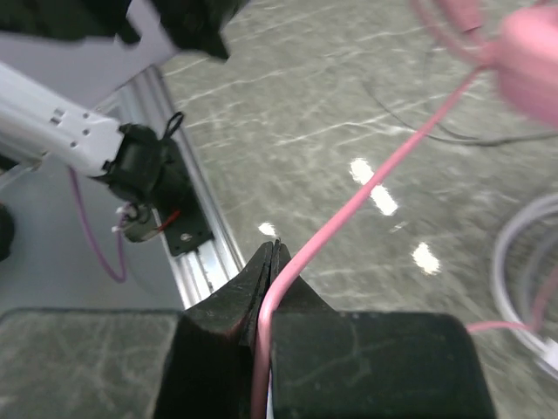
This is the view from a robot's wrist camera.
Camera-to-surface at (535, 343) range (cm)? No need to be exact. Use a full sentence.
The surface at (535, 343) has a depth from the camera of 29 cm.
Camera-to-surface at (363, 34) range (cm)? No need to be exact. Use a full sentence.
The surface at (363, 34) has a depth from the camera of 52 cm.
Camera-to-surface at (273, 294) range (cm)? No need to be exact. Use a full sentence.
The surface at (273, 294) has a depth from the camera of 9 cm.
Camera-to-surface at (146, 299) range (cm)? No need to be exact. Use a full sentence.
The surface at (146, 299) has a depth from the camera of 49 cm.
Camera-to-surface at (228, 73) range (cm)? No need to be exact. Use a full sentence.
The surface at (228, 73) has a depth from the camera of 59 cm.
Camera-to-surface at (189, 263) range (cm)? No need to be exact. Use a full sentence.
The surface at (189, 263) has a depth from the camera of 49 cm.
